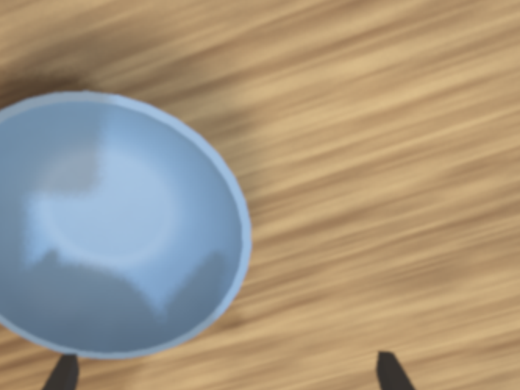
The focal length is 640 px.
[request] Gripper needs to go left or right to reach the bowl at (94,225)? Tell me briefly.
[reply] Going by the photo, left.
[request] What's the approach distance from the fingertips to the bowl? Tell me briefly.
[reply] 4.9 inches from the fingertips.
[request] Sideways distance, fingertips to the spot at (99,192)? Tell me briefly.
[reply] My estimate is 1.9 inches left.
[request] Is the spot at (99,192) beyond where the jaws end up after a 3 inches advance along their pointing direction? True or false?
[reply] True
